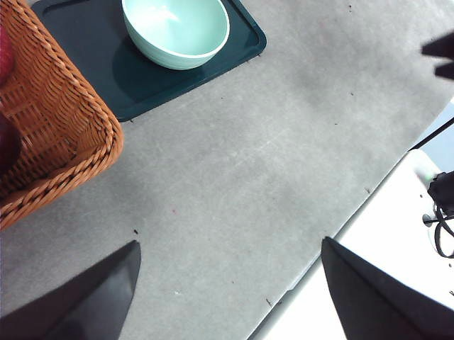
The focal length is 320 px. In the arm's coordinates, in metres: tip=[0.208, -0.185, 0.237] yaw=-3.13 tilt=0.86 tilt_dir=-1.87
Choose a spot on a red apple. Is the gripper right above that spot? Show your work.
Red apple: pixel (7, 57)
Where the gripper would land: (158, 293)
Offset right in the picture ≈ -0.153 m
Offset up in the picture ≈ 0.180 m
Picture right, in the arm's axes = (cos(yaw), sin(yaw)) = (cos(-3.13), sin(-3.13)) = (-1.000, -0.012)
Picture up, in the arm's axes = (-sin(yaw), cos(yaw)) = (0.012, -1.000)
Move = offset right × picture right + offset up × picture up = -0.153 × (-1.000, -0.012) + 0.180 × (0.012, -1.000) = (0.155, -0.178) m
Target = tip + move = (0.208, -0.185) + (0.155, -0.178) = (0.363, -0.363) m
Distance to move = √(0.155² + (-0.178)²) = 0.236 m
Lined up (within 0.02 m)? 0.236 ≥ 0.02, so no
